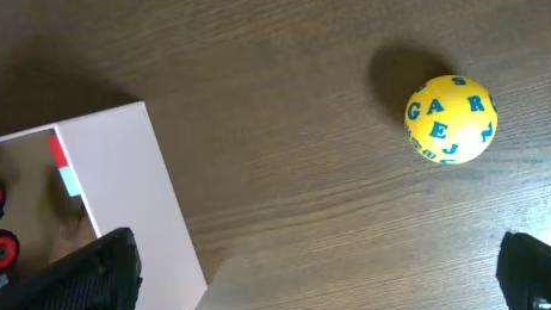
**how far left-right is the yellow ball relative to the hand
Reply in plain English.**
It comes to 8.5cm to the right.

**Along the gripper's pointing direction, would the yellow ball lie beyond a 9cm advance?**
Yes.

